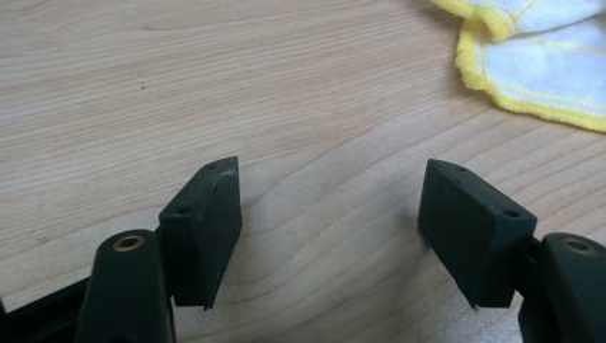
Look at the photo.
farthest of the point at <297, 27> and the point at <598, 180>: point at <297, 27>
farthest of the point at <273, 252> and the point at <512, 89>: point at <512, 89>
farthest of the point at <102, 159> and the point at <418, 33>: point at <418, 33>
depth at the point at <272, 80> (centimeters): 13.8
